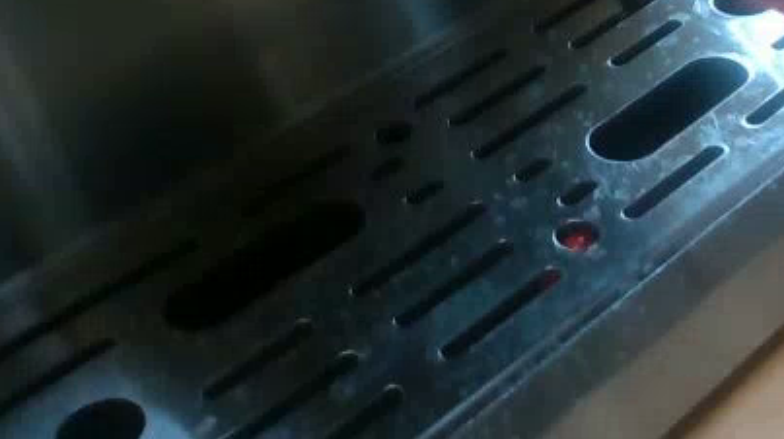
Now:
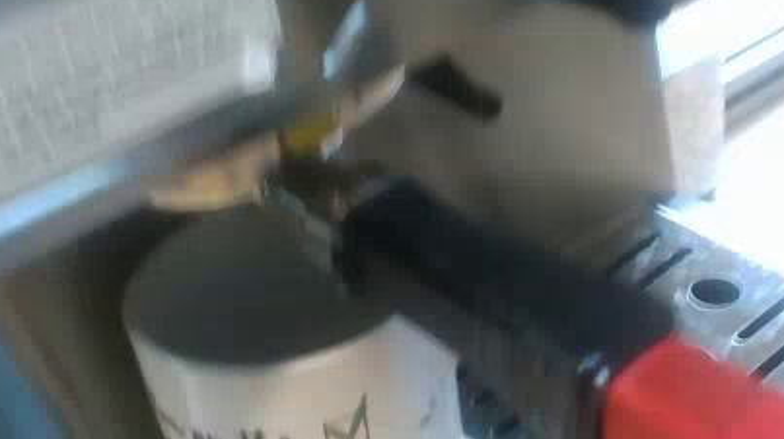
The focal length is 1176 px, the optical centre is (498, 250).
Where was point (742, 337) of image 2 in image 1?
[775, 47]
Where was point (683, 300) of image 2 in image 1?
[706, 8]
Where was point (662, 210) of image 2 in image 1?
out of view
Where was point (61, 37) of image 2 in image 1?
out of view
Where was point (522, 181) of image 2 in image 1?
out of view
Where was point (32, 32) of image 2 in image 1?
out of view
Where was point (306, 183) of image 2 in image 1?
out of view
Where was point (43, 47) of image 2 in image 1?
out of view
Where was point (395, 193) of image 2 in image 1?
out of view
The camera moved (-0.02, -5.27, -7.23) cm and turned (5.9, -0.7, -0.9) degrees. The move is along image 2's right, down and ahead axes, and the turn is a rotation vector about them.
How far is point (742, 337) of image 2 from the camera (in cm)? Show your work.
Same point in image 1: (775, 47)
Lens distortion: small
Without the rotation = (775, 47) rotated by (-5.9, 0.7, 0.9) degrees = (789, 174)
Disparity in y = 174 - 337 = -163 px
Pixels from centre = 174 - 250 = -76 px
Depth = (focal length · move down - pixels from centre · move ahead) / disparity = (1176 · (-5.27) - (-76) · (-7.23)) / (-163) = (-6197.52 - 549.48) / (-163) = -6747 / (-163) = 41.4 cm
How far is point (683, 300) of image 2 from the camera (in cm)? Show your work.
Same point in image 1: (706, 8)
Lens distortion: small
Without the rotation = (706, 8) rotated by (-5.9, 0.7, 0.9) degrees = (720, 135)
Disparity in y = 135 - 300 = -165 px
Pixels from centre = 135 - 250 = -115 px
Depth = (focal length · move down - pixels from centre · move ahead) / disparity = (1176 · (-5.27) - (-115) · (-7.23)) / (-165) = (-6197.52 - 831.45) / (-165) = -7028.97 / (-165) = 42.6 cm
